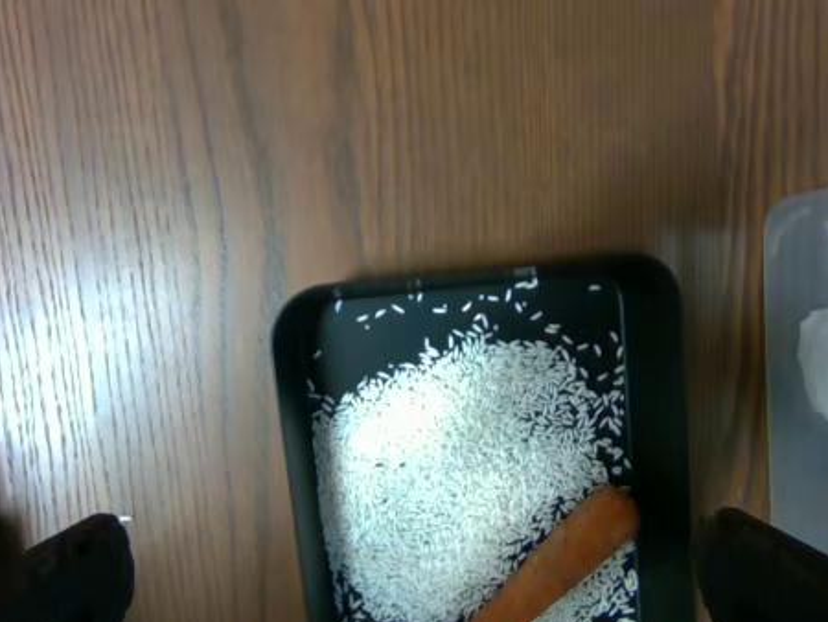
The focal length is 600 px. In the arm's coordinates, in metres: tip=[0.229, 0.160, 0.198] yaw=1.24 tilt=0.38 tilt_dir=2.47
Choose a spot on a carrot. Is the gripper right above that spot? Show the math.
Carrot: pixel (598, 525)
Going straight down, the gripper lands at: (353, 357)
Error right in the image ≈ 0.123 m
Error up in the image ≈ -0.083 m
Image right, in the arm's axes = (cos(yaw), sin(yaw)) = (cos(1.24), sin(1.24)) = (0.325, 0.946)
Image up, in the arm's axes = (-sin(yaw), cos(yaw)) = (-0.946, 0.325)
Move = error right × image right + error up × image up = 0.123 × (0.325, 0.946) + (-0.083) × (-0.946, 0.325) = (0.118, 0.089) m
Target = tip + move = (0.229, 0.160) + (0.118, 0.089) = (0.347, 0.249) m
Distance to move = √(0.118² + 0.089²) = 0.148 m
Lined up (within 0.02 m)? 0.148 ≥ 0.02, so no
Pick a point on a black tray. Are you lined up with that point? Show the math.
Black tray: pixel (632, 276)
Going straight down, the gripper lands at: (353, 357)
Error right in the image ≈ 0.138 m
Error up in the image ≈ 0.042 m
Image right, in the arm's axes = (cos(yaw), sin(yaw)) = (cos(1.24), sin(1.24)) = (0.325, 0.946)
Image up, in the arm's axes = (-sin(yaw), cos(yaw)) = (-0.946, 0.325)
Move = error right × image right + error up × image up = 0.138 × (0.325, 0.946) + 0.042 × (-0.946, 0.325) = (0.005, 0.144) m
Target = tip + move = (0.229, 0.160) + (0.005, 0.144) = (0.234, 0.304) m
Distance to move = √(0.005² + 0.144²) = 0.144 m
Lined up (within 0.02 m)? 0.144 ≥ 0.02, so no
